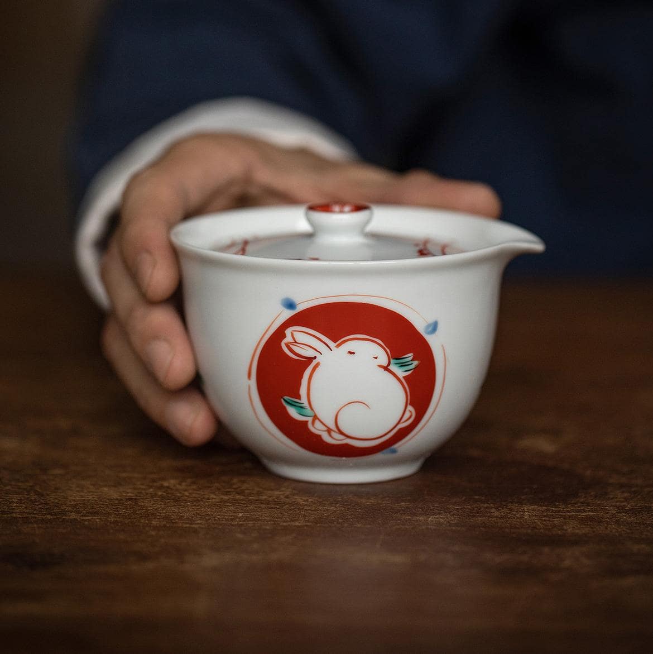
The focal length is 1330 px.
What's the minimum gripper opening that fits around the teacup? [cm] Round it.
Somewhere near 9 cm.

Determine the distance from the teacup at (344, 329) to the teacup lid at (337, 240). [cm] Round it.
That's roughly 4 cm.

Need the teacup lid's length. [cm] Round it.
Best guess, 7 cm.

